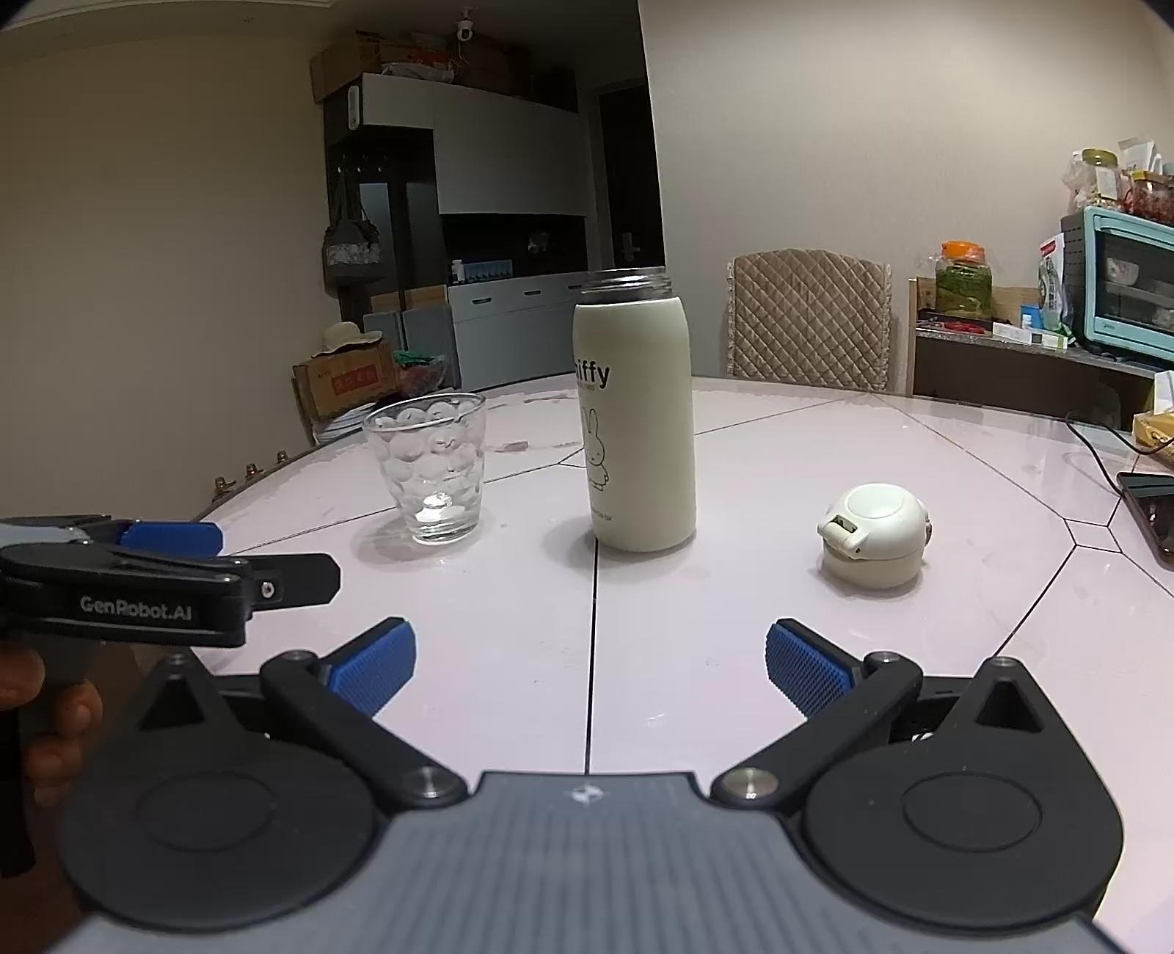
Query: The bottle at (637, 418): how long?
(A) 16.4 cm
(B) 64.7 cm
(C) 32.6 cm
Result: A
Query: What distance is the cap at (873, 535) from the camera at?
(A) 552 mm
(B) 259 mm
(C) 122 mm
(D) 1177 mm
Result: B
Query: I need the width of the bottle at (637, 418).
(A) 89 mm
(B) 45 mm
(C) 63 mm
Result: C
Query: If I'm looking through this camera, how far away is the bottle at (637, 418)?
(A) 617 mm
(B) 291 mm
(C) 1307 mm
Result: B
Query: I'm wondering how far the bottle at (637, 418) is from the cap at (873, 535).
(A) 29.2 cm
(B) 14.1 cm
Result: B
